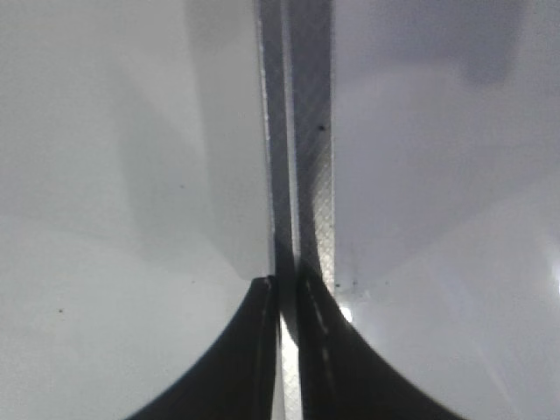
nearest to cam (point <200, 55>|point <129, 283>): Point <200, 55>
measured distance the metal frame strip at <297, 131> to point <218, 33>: 32 mm
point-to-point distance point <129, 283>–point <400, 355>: 93 mm
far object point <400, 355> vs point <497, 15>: Point <400, 355>
